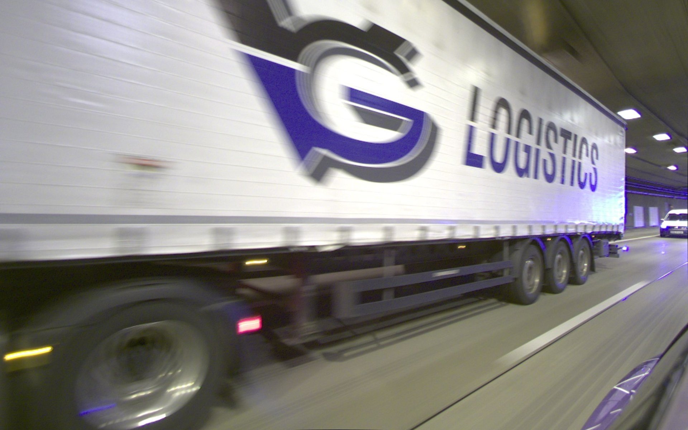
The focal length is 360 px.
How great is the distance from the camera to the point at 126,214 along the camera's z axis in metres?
1.97

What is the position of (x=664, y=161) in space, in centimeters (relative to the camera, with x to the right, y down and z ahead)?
(2256, -331, 2469)

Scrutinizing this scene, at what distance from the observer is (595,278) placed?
26.0 feet

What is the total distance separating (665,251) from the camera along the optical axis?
1353 cm

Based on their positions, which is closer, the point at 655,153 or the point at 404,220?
the point at 404,220

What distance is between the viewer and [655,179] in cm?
3608

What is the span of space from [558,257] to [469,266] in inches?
59.6

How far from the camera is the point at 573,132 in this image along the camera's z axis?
6.77 meters

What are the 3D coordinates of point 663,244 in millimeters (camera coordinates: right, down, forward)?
(15262, 1502, 16739)

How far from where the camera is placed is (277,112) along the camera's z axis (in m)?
2.71

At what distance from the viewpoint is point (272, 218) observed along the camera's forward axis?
2.51 m

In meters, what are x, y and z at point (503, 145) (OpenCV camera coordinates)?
(2.33, -0.89, 5.04)

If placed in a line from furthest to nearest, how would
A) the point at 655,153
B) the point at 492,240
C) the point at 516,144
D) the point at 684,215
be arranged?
the point at 684,215
the point at 655,153
the point at 492,240
the point at 516,144

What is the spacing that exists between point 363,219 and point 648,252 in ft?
49.2

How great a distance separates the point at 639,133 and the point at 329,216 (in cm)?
1952

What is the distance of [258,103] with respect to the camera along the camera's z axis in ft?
8.49

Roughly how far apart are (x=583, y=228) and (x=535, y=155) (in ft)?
8.42

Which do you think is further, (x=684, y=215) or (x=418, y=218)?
(x=684, y=215)

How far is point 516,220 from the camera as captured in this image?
515 centimetres

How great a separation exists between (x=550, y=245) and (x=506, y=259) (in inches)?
53.4

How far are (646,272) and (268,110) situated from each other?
34.3 feet

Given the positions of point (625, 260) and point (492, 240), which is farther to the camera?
point (625, 260)

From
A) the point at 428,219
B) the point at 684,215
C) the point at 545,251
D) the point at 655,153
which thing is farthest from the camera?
the point at 684,215
